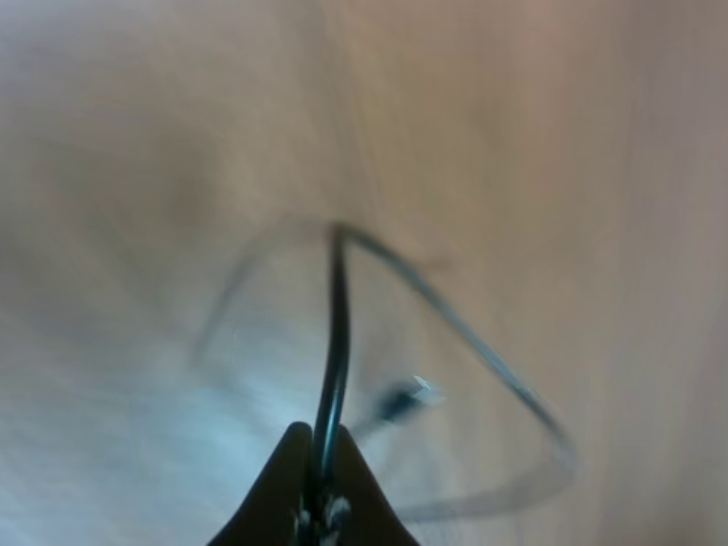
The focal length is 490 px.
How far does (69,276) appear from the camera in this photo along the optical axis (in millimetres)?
117

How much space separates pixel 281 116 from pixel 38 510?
0.137 metres

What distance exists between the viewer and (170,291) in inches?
5.27

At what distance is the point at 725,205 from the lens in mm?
315

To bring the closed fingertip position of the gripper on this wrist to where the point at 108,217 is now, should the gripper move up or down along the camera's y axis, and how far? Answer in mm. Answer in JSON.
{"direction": "up", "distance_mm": 48}

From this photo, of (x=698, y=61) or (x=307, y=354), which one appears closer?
(x=307, y=354)

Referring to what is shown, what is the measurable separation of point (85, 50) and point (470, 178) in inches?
5.05

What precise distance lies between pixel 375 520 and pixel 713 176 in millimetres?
311

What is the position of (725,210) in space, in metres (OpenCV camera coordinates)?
(0.219, -0.038, 0.317)

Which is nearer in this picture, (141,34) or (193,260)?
(141,34)

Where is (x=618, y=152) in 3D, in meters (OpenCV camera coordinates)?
(0.112, -0.053, 0.226)

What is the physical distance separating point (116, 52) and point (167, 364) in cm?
8.6

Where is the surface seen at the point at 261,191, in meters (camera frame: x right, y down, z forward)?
(-0.029, -0.023, 0.137)

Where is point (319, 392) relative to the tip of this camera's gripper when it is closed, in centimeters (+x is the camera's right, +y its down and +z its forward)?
(-0.8, 1.1, 9.0)

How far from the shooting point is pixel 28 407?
124 mm

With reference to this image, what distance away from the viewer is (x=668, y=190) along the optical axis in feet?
0.874

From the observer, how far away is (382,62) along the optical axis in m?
0.142

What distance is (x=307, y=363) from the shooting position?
175mm

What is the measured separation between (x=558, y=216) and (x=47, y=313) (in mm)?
198

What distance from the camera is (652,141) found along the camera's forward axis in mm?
239

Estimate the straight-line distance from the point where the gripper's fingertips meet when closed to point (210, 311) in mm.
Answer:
66

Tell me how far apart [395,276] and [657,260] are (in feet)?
0.633

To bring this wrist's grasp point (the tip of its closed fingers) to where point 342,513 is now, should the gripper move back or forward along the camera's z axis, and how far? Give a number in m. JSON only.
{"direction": "back", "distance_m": 0.034}

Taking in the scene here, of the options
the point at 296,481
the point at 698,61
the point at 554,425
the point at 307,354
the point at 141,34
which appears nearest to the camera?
the point at 296,481

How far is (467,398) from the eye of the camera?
0.244 metres

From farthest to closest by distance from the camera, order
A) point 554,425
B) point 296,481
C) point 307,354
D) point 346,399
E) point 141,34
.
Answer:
point 554,425
point 346,399
point 307,354
point 141,34
point 296,481

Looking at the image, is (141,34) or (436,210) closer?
(141,34)
